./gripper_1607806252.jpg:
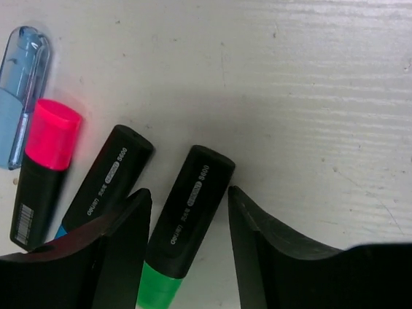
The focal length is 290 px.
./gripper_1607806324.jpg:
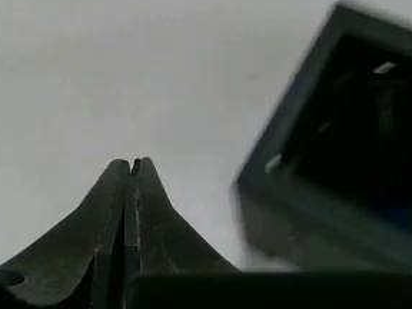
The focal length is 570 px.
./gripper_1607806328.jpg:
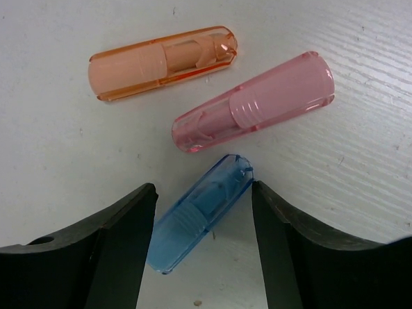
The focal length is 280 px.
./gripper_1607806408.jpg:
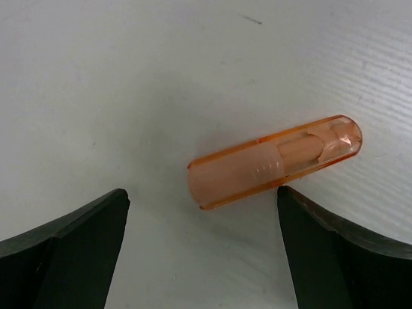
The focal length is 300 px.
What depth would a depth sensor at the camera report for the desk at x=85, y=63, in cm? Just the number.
17.3
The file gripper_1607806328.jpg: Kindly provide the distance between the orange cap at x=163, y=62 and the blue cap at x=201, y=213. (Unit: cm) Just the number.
8.2
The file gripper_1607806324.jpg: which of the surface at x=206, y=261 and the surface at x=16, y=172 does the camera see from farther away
surface at x=16, y=172
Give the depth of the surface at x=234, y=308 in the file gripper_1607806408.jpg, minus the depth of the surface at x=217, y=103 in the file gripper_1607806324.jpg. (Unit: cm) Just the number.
-23.7
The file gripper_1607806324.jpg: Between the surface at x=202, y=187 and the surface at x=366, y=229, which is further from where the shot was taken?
surface at x=202, y=187
